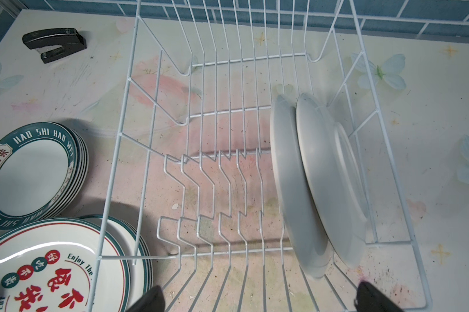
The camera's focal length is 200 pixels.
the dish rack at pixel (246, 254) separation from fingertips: 220 mm.
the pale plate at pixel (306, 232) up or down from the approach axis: Down.
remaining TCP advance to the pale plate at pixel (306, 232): 66 mm.
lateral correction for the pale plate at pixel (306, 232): 42 mm right.
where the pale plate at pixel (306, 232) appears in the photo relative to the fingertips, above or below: Above.
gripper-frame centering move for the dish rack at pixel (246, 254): 15 mm left / 145 mm down.
